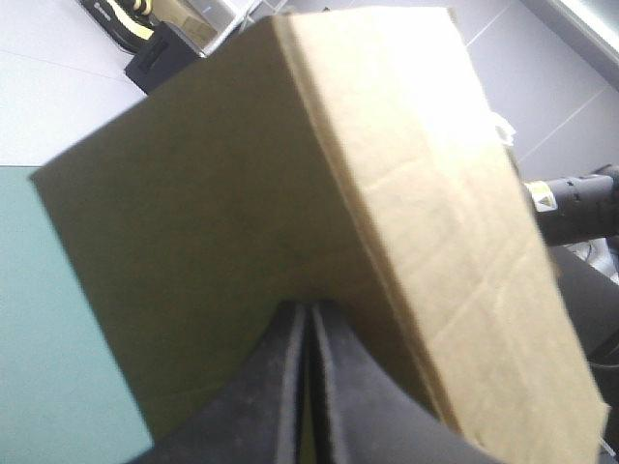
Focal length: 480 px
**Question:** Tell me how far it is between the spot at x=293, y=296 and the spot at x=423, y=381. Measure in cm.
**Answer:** 3.6 centimeters

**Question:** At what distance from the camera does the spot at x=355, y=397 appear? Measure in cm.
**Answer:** 7.5 centimeters

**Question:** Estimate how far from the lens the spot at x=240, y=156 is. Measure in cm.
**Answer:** 11.6 centimeters

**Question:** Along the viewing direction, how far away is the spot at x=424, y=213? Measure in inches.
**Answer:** 5.3 inches

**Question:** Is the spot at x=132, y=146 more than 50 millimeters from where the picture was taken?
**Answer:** yes

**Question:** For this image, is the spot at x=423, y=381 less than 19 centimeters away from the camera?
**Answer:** yes

